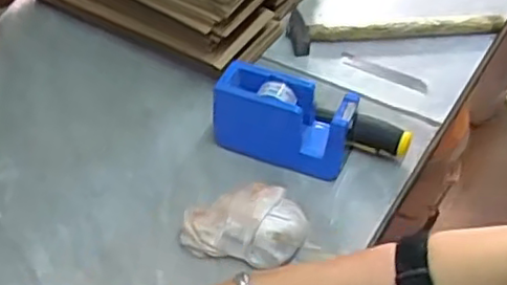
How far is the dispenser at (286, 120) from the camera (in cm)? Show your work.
Edges: (212, 97), (347, 139)
True size ~ 13.4 cm
Size in pixels = sqrt((347 - 212)**2 + (139 - 97)**2) = 141 px
Focal length ~ 680 px
Distance from the camera = focal length * true size / size in pixels = 680 * 13.4 / 141 = 64.6 cm
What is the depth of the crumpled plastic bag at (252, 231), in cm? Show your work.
Edges: (180, 227), (308, 227)
True size ~ 11.1 cm
Size in pixels = 308 - 180 = 128 px
Distance from the camera = focal length * true size / size in pixels = 680 * 11.1 / 128 = 59.0 cm
